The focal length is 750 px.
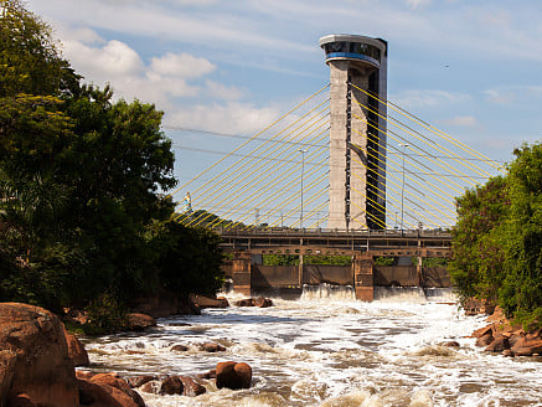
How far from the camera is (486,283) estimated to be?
3600 cm

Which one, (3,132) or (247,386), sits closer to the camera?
(247,386)

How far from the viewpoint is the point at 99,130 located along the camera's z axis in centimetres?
3302

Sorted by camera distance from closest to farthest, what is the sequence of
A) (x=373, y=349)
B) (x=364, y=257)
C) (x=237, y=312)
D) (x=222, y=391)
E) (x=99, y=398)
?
(x=99, y=398) < (x=222, y=391) < (x=373, y=349) < (x=237, y=312) < (x=364, y=257)

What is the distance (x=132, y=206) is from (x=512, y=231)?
1632 centimetres

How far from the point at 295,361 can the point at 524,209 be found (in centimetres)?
1131

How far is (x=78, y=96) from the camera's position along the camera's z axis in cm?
3961

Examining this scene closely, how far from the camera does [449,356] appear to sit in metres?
24.0

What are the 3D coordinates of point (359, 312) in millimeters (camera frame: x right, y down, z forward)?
(5940, 7323, 50012)

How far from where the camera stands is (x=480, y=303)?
46729 millimetres

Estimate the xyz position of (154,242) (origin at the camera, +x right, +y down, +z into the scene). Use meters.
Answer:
(-5.49, 1.87, 35.71)

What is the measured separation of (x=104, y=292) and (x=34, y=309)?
17.7 metres

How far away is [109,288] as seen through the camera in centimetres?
3228

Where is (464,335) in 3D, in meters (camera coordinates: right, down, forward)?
(8.50, 5.80, 32.28)

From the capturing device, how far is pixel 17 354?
41.5 ft

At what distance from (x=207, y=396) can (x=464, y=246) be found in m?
29.7

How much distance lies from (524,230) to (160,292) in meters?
20.2

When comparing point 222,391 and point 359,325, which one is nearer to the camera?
point 222,391

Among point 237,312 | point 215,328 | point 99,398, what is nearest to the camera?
point 99,398

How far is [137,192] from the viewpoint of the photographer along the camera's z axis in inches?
1345

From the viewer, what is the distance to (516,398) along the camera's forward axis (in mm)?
16521

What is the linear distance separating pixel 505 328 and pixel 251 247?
42992 mm

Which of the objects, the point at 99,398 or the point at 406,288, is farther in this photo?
the point at 406,288
